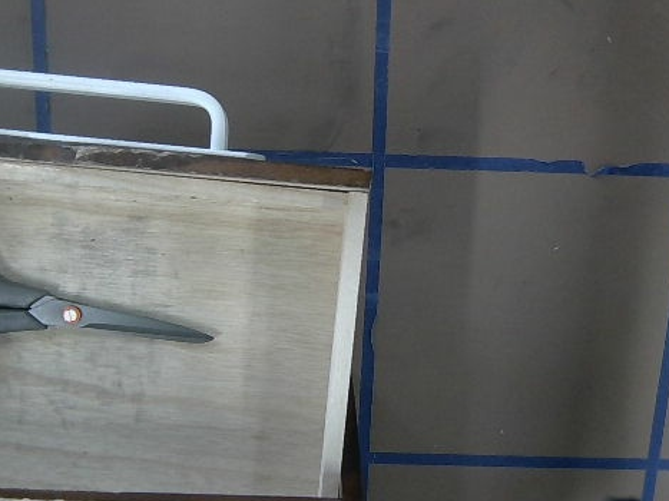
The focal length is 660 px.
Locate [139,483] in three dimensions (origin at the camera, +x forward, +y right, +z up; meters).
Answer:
(0.397, -0.117, -0.140)

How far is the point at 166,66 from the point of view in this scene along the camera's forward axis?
1.576 ft

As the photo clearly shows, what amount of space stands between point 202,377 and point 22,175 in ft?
0.483

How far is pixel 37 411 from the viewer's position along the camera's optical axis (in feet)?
1.277

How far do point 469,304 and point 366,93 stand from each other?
0.177 m

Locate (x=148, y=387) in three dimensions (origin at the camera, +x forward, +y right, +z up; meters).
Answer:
(0.390, -0.109, -0.080)

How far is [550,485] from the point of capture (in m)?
0.537

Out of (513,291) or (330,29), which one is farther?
(513,291)

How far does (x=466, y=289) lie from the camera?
1.665 feet

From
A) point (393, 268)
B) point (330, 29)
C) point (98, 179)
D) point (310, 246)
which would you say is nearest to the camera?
point (98, 179)

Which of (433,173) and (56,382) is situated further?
(433,173)

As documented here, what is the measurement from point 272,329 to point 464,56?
0.800ft

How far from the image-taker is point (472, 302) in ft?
1.671

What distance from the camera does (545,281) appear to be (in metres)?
0.506

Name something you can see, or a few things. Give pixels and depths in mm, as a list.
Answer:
- drawer (344,345): 369 mm
- scissors (12,315): 371 mm

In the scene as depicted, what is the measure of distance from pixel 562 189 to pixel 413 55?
0.149 m

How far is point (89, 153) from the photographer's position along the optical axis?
315mm

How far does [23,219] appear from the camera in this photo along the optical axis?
0.378m
